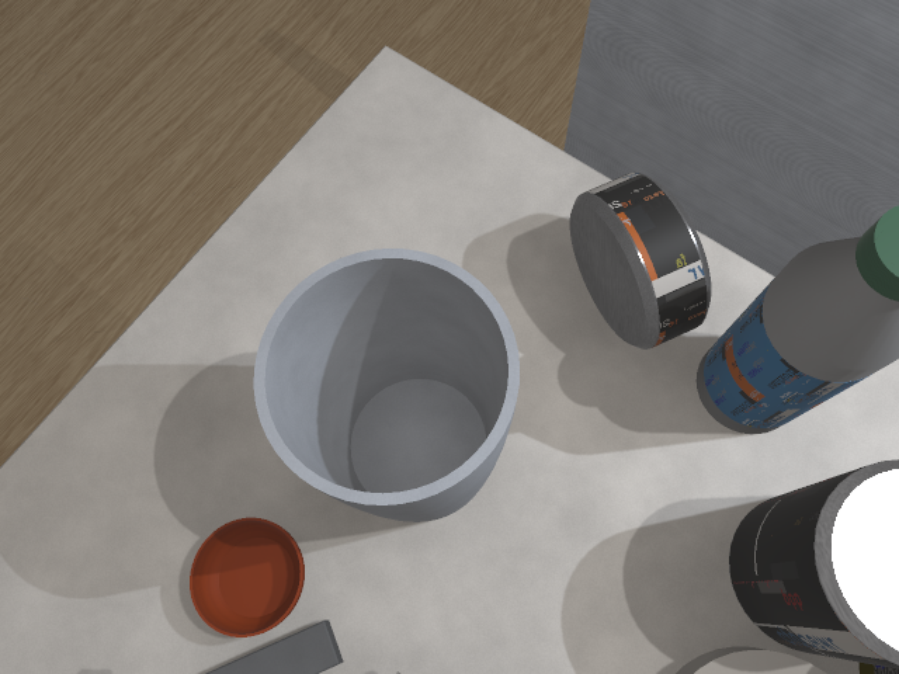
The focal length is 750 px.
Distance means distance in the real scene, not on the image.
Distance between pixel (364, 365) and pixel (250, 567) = 11.9 centimetres
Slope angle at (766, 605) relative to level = 90 degrees
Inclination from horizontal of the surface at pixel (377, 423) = 0 degrees
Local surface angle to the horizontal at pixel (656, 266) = 26 degrees
